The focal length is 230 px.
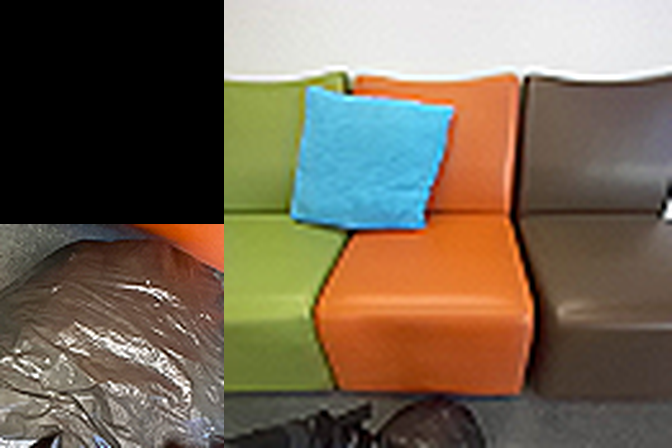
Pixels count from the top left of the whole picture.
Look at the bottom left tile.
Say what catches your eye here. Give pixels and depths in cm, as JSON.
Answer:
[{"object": "bag", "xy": [130, 346], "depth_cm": 16.0}]

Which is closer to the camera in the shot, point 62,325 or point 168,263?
point 62,325

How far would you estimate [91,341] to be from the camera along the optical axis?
15.0 centimetres

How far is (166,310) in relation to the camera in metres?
0.191

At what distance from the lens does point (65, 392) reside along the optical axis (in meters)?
0.140

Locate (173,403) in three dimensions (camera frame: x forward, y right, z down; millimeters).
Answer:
(167, 43, 47)

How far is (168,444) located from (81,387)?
69mm

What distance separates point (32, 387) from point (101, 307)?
0.233ft

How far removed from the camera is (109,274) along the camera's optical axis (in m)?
0.191

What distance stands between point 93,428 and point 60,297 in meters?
0.089

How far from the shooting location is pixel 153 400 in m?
0.162

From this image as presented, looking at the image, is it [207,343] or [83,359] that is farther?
[207,343]

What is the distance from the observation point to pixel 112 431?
14.1 centimetres

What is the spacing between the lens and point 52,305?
155 mm

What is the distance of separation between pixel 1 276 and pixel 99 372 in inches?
8.92

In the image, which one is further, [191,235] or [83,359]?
[191,235]

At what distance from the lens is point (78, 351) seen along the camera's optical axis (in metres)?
0.143

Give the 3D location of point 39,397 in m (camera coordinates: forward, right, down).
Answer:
(0.135, -0.043, 0.037)
